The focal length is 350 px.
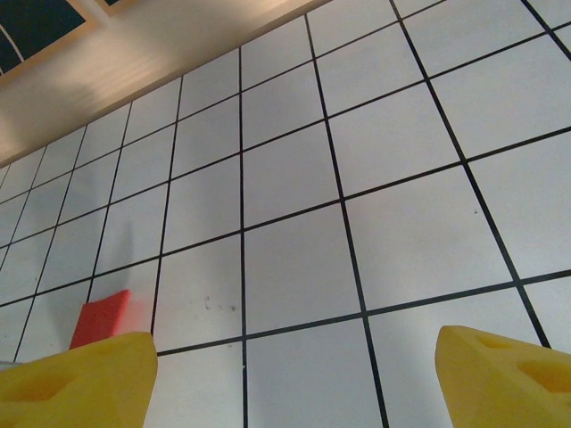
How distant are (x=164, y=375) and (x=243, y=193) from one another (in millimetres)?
182

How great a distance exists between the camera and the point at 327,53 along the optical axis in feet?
1.327

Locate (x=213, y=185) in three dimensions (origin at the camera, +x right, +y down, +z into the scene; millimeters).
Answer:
(-78, -36, 385)

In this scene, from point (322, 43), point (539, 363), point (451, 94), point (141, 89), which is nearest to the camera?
point (539, 363)

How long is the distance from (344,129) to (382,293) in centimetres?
16.5

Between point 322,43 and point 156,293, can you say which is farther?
point 322,43

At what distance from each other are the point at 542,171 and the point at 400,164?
0.099 meters

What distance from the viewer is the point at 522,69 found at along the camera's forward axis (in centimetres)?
28.9

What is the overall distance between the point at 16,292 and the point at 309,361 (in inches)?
16.44

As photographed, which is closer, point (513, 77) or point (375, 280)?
point (375, 280)

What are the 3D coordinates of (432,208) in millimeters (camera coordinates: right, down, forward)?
(112, -7, 268)

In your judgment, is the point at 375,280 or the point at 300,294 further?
the point at 300,294

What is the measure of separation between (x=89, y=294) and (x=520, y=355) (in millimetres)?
420

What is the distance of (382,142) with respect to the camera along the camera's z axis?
0.316 meters

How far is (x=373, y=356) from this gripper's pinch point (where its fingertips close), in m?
0.167

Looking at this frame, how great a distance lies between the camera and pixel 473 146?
0.277 m

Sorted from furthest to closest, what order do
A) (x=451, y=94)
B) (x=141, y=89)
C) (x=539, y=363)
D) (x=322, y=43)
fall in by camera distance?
(x=141, y=89) → (x=322, y=43) → (x=451, y=94) → (x=539, y=363)

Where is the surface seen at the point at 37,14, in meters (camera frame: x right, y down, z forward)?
(-0.334, -0.274, 0.472)

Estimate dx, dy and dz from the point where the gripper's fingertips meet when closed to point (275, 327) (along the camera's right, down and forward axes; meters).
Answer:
(-0.010, 0.053, 0.185)

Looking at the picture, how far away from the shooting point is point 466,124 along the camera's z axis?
28.8 cm

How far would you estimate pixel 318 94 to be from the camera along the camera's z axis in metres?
0.381

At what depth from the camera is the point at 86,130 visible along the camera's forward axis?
22.85 inches

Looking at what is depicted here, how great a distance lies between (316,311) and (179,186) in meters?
0.229

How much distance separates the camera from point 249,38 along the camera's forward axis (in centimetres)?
50.0

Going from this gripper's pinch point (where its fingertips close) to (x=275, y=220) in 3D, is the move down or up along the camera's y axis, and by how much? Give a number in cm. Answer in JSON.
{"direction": "up", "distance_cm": 3.2}

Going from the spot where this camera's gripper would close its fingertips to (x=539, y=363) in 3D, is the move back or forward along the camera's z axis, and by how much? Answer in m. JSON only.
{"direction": "back", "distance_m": 0.024}

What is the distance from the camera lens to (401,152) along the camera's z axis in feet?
0.993
